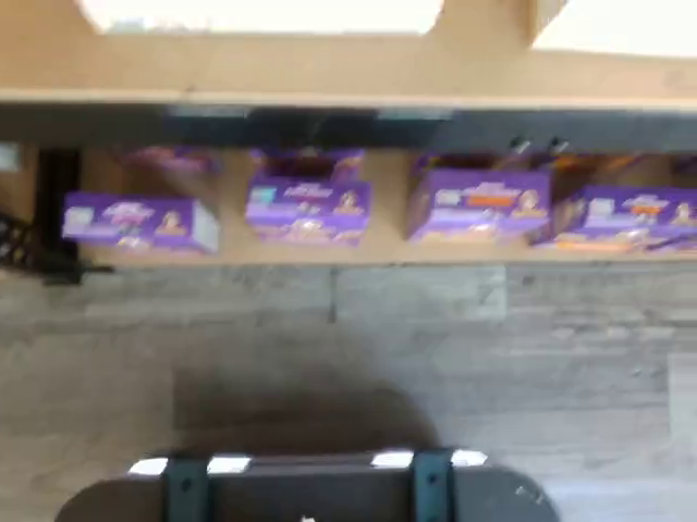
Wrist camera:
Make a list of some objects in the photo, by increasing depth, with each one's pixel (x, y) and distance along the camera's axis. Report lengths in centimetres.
1. purple box: [137, 223]; 73.9 cm
2. purple box: [278, 209]; 74.9 cm
3. purple box: [447, 204]; 75.9 cm
4. purple box: [598, 218]; 78.6 cm
5. purple box: [307, 164]; 86.0 cm
6. purple box: [171, 159]; 88.6 cm

